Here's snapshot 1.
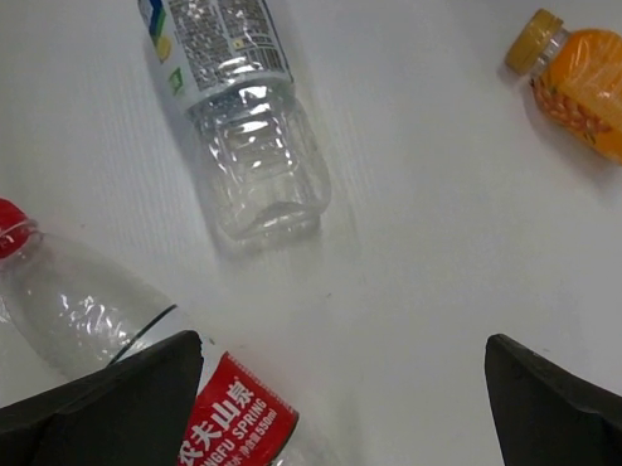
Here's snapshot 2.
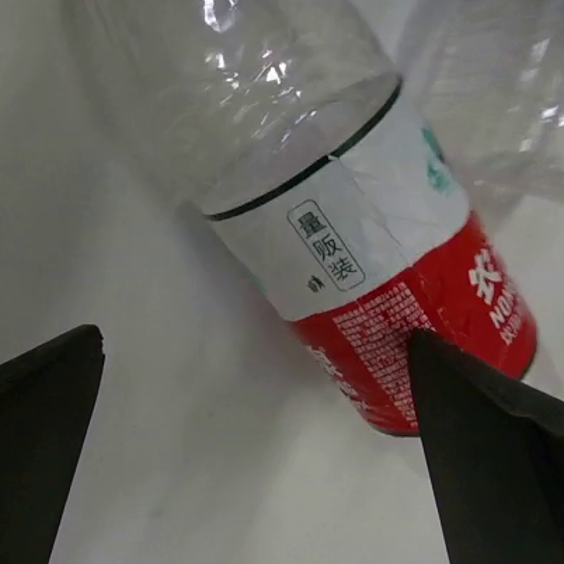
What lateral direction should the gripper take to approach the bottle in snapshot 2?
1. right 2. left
1
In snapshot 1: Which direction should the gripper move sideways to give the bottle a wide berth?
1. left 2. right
1
